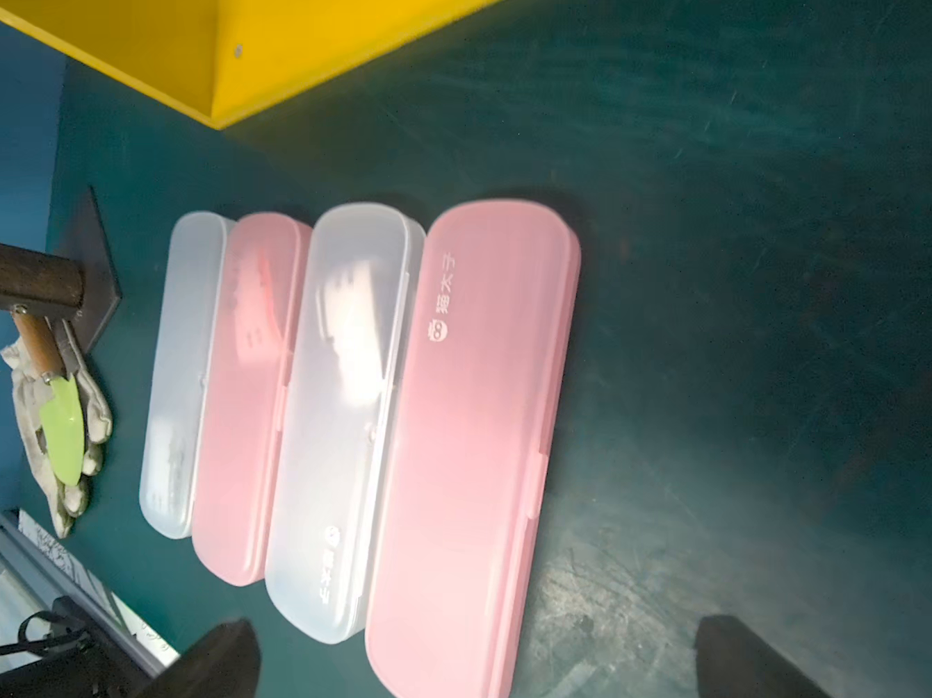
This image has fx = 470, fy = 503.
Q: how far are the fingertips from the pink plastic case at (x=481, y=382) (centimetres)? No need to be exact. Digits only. 12
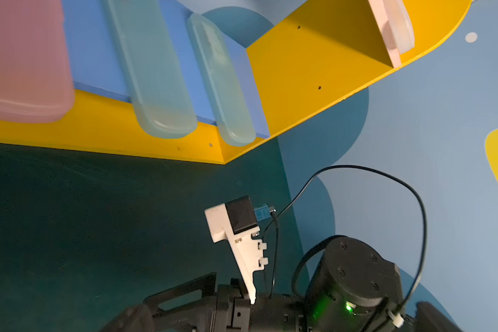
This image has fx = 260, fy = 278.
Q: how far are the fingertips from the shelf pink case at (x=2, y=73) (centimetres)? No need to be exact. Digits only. 25
